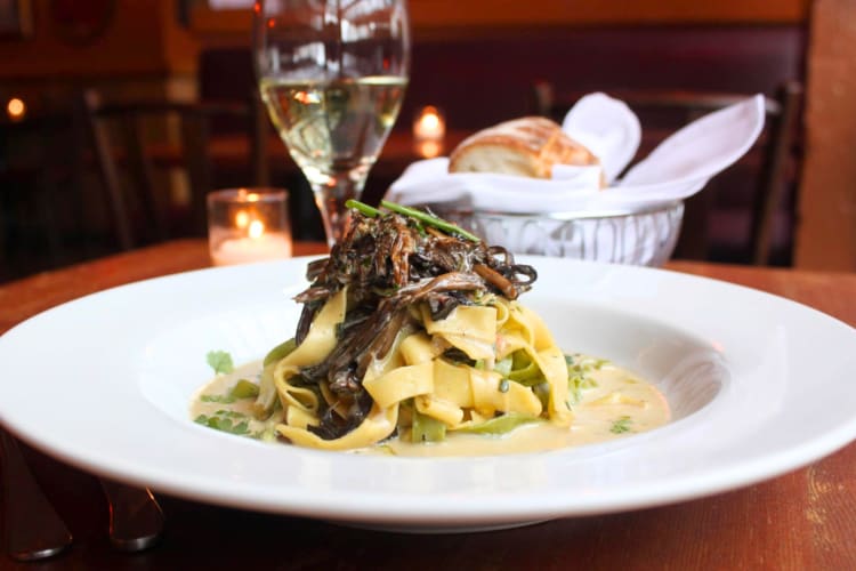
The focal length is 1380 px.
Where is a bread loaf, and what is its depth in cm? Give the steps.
Position in the image: (519, 150)
Endpoints: (450, 155), (587, 149)
Size in pixels = sqrt((587 - 450)^2 + (155 - 149)^2) = 137 px
Actual size ≈ 9.4 cm
Distance from the camera = focal length * actual size / size in pixels = 1380 * 9.4 / 137 = 94.7 cm
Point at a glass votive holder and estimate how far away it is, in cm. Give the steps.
Position in the image: (248, 225)
Endpoints: (208, 232), (288, 218)
Size in pixels = sqrt((288 - 208)^2 + (232 - 218)^2) = 81 px
Actual size ≈ 5.7 cm
Distance from the camera = focal length * actual size / size in pixels = 1380 * 5.7 / 81 = 97.1 cm
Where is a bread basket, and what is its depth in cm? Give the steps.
Position in the image: (576, 233)
Endpoints: (424, 206), (677, 238)
Size in pixels = sqrt((677 - 424)^2 + (238 - 206)^2) = 255 px
Actual size ≈ 16.0 cm
Distance from the camera = focal length * actual size / size in pixels = 1380 * 16.0 / 255 = 86.6 cm
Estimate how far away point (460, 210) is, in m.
0.860
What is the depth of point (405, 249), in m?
0.665
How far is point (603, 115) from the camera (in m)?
1.053
